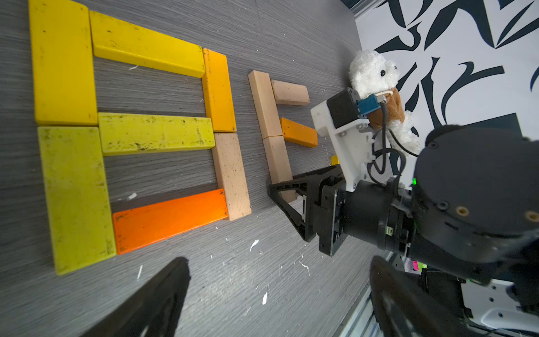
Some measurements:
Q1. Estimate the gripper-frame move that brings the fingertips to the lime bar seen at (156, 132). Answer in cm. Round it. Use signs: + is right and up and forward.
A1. (-10, 4, 10)

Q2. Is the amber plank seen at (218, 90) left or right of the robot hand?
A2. left

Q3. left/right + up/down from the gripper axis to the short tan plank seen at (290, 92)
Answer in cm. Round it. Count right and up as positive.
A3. (3, 4)

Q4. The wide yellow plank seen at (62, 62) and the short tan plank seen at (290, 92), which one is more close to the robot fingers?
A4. wide yellow plank

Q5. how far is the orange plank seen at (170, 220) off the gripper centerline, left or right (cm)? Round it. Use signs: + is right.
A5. -9

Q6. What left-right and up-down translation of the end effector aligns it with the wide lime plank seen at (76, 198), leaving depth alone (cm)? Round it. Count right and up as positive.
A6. (-13, 1)

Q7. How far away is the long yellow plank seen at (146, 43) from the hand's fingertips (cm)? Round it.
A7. 21

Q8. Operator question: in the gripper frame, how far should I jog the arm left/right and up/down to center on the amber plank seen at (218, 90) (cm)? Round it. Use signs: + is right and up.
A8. (-6, 6)

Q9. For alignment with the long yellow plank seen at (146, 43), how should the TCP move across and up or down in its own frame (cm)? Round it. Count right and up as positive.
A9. (-12, 10)

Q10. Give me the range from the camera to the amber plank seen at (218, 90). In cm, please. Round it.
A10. 22

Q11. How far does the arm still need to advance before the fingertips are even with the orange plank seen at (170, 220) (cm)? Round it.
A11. 6

